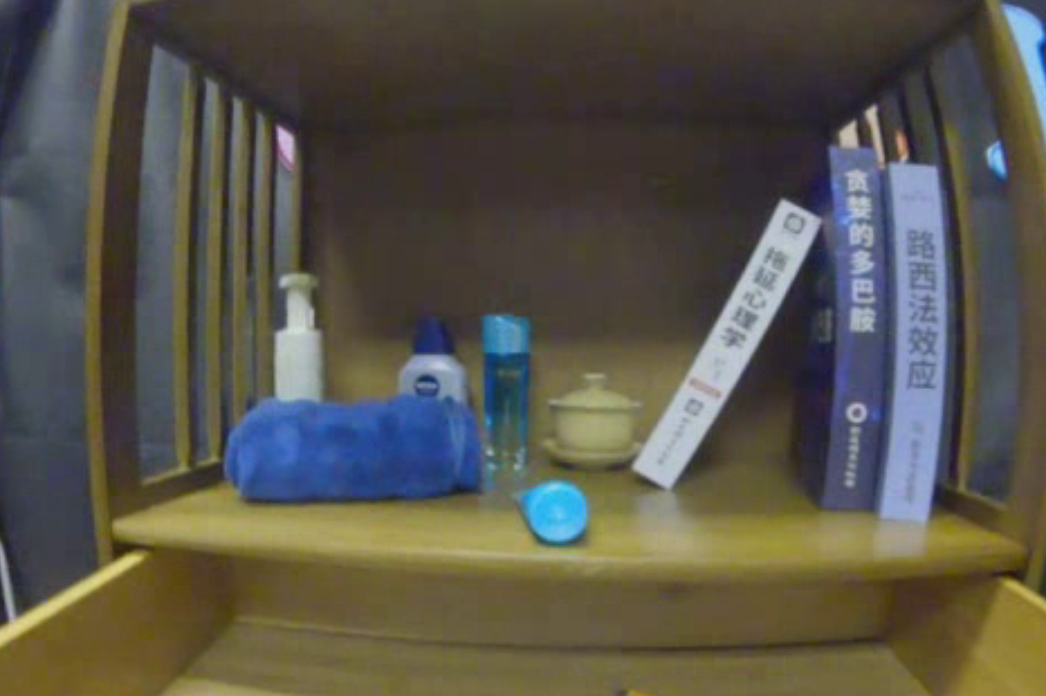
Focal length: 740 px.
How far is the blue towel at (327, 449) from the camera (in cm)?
48.3
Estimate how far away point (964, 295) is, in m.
0.373
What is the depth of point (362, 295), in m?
0.705
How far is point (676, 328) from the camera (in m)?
0.646
